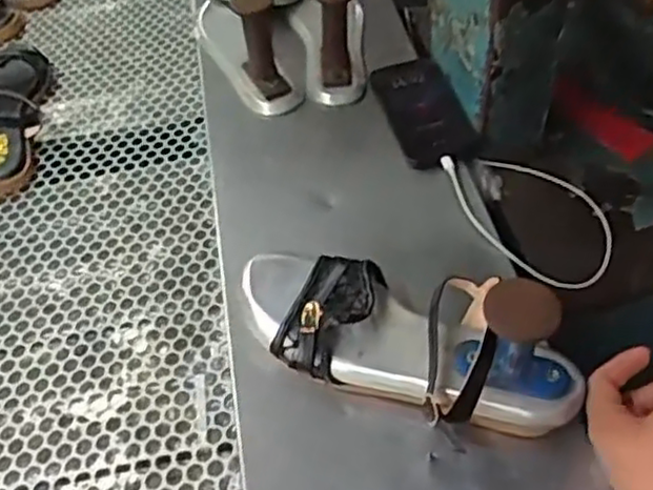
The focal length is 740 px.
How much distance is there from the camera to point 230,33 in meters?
0.859

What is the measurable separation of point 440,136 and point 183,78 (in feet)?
1.036

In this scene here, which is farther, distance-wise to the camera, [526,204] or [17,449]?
[526,204]

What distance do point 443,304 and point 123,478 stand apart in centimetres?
26.5

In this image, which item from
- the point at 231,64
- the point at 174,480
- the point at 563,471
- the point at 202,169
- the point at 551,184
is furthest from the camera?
the point at 231,64

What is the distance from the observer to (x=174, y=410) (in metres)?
0.567

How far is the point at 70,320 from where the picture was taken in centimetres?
63.8

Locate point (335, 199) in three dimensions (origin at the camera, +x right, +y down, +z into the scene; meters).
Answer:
(0.009, -0.041, 0.664)

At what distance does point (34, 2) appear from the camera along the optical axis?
3.206 feet

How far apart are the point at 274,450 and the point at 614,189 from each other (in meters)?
0.400

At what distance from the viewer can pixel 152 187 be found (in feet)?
2.412

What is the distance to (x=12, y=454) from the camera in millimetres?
560

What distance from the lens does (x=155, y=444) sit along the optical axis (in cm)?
54.9

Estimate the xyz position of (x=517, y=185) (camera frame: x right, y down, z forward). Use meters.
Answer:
(0.177, -0.055, 0.677)

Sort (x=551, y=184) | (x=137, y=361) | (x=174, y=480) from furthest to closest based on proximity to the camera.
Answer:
(x=551, y=184)
(x=137, y=361)
(x=174, y=480)

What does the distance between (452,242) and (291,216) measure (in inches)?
5.73

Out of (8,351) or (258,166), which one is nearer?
(8,351)

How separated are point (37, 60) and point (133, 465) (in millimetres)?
537

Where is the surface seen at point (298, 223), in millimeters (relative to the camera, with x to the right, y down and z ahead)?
(-26, -19, 664)

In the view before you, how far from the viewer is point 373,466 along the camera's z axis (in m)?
0.509

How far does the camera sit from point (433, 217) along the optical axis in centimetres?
64.7

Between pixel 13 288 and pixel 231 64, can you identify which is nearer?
pixel 13 288

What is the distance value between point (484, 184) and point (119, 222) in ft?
1.143
